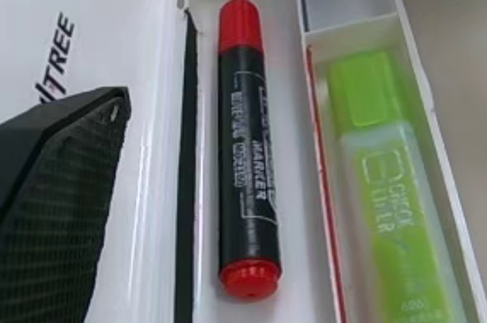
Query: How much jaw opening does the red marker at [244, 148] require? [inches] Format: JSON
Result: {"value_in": 0.7}
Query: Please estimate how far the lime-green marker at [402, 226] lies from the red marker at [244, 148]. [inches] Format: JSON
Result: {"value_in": 2.3}
